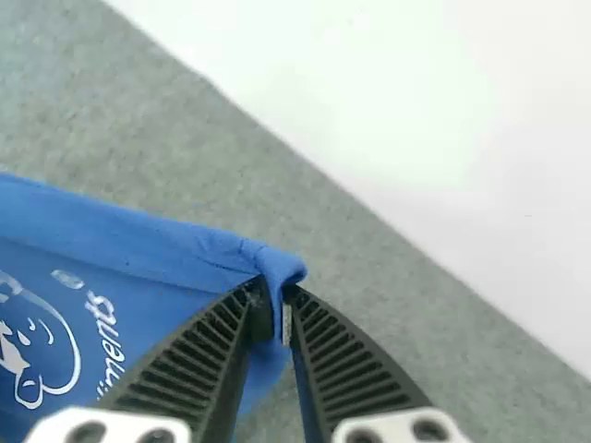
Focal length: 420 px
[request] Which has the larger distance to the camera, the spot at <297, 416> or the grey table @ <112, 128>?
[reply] It's the grey table @ <112, 128>.
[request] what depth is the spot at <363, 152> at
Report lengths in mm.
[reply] Roughly 509 mm.
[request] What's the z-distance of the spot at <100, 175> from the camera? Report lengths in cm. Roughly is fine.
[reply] 43 cm.
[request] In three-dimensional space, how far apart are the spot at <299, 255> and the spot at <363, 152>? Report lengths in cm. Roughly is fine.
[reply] About 15 cm.
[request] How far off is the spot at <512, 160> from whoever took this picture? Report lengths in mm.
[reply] Estimated at 429 mm.
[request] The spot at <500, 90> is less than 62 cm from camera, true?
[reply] Yes
